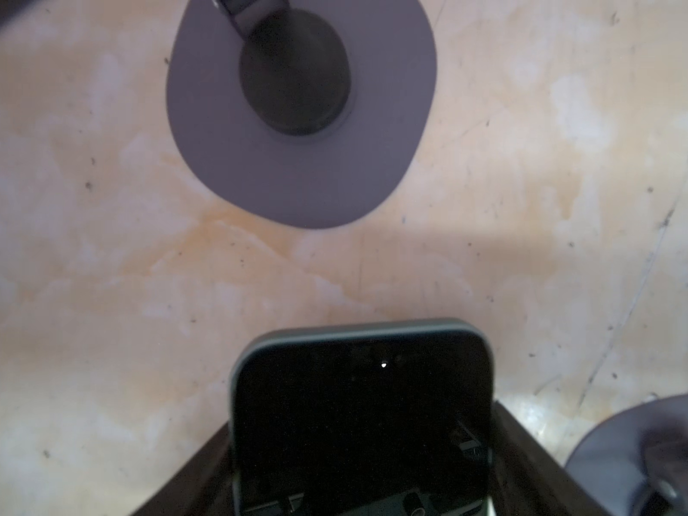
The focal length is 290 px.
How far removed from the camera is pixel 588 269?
3.47 inches

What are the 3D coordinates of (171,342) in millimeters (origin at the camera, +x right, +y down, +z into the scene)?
(-57, 26, 104)

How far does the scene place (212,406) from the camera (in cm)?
10.3

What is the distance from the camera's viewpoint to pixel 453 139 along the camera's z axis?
3.55 inches

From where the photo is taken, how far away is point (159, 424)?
106 millimetres

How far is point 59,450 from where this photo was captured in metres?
0.11

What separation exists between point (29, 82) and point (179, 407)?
4.30 inches

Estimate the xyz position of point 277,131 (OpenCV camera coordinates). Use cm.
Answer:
(-2.0, -3.7, 9.3)

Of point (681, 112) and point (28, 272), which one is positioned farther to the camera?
point (28, 272)

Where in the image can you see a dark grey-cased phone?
(361,388)

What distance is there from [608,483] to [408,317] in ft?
0.28

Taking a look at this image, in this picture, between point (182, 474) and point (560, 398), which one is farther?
point (560, 398)

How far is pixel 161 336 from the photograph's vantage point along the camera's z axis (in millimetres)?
104

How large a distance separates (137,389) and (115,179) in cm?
6.5

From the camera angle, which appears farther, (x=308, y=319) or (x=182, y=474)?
(x=308, y=319)

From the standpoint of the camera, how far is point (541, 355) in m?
0.09

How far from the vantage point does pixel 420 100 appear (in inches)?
3.55

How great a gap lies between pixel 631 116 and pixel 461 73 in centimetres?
5.6
